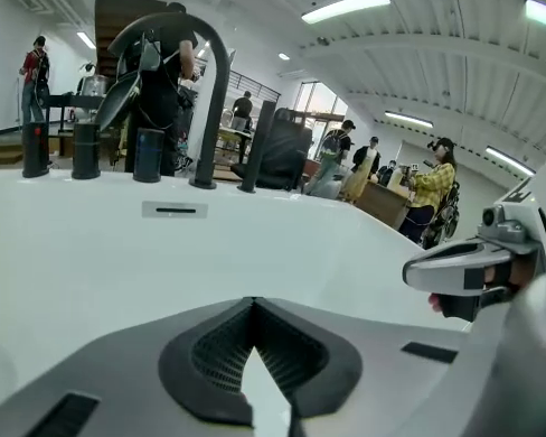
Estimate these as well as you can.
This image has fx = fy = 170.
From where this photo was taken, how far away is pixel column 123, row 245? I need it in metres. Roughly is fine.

Its depth is about 0.21 m.

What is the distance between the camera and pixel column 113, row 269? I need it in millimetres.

Pixel column 113, row 269 sits about 209 mm away.

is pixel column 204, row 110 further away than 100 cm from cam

Yes.

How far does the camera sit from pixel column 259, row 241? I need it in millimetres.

It's roughly 397 mm from the lens.

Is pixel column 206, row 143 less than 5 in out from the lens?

No.

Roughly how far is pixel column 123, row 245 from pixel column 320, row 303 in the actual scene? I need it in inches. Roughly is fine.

It comes to 29 in.

